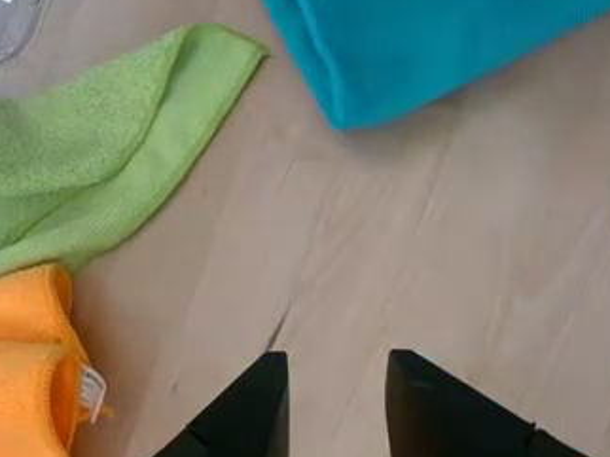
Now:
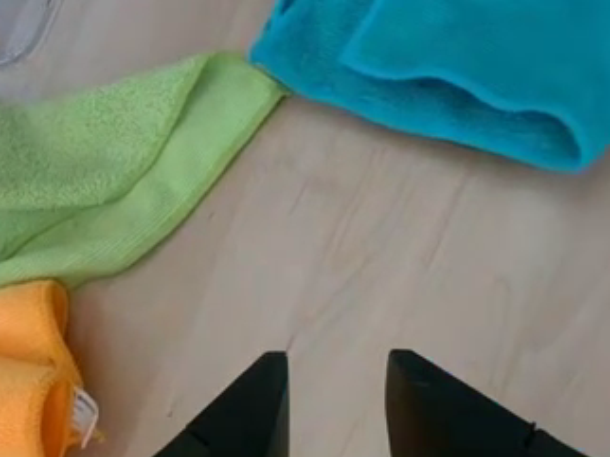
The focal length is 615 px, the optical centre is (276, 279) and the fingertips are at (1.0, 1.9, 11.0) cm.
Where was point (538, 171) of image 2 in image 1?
[520, 120]
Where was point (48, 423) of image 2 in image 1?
[57, 401]
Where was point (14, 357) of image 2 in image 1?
[21, 339]
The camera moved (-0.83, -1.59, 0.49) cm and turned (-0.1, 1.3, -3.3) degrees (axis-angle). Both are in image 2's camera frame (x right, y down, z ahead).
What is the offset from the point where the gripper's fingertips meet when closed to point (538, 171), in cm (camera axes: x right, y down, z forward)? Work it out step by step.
Match in image 1: (520, 120)
Lens distortion: small
Without the rotation = (520, 120) rotated by (0.1, -1.3, 3.3) degrees = (513, 134)
Shift in y = 134 − 171 = -37 px
Pixels from centre = 134 − 279 = -145 px
Depth = (focal length × move down − pixels from centre × move ahead) / shift = (615 × (-1.59) − (-145) × 0.49) / (-37) = (-977.85 − (-71.05)) / (-37) = -906.8 / (-37) = 24.5 cm
Right of the camera = (x − centre x) × depth / focal length = (538 − 276) × 24.5 / 615 = 10.4 cm
Down from the camera = (y − centre y) × depth / focal length = (171 − 279) × 24.5 / 615 = -4.3 cm
From the fingertips = (right, down, depth) − fingertips = (10.4, -4.3, 24.5) − (1.0, 1.9, 11.0) = (9.4, -6.2, 13.5) cm
Is that point where the fingertips would close? no
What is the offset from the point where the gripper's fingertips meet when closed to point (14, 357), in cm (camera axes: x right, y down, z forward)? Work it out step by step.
Match in image 1: (21, 339)
Lens distortion: small
Without the rotation = (21, 339) rotated by (0.1, -1.3, 3.3) degrees = (1, 323)
Shift in y = 323 − 357 = -34 px
Pixels from centre = 323 − 279 = 44 px
Depth = (focal length × move down − pixels from centre × move ahead) / shift = (615 × (-1.59) − 44 × 0.49) / (-34) = (-977.85 − 21.56) / (-34) = -999.41 / (-34) = 29.4 cm
Right of the camera = (x − centre x) × depth / focal length = (14 − 276) × 29.4 / 615 = -12.5 cm
Down from the camera = (y − centre y) × depth / focal length = (357 − 279) × 29.4 / 615 = 3.7 cm
From the fingertips = (right, down, depth) − fingertips = (-12.5, 3.7, 29.4) − (1.0, 1.9, 11.0) = (-13.5, 1.8, 18.4) cm
Is that point where the fingertips would close? no
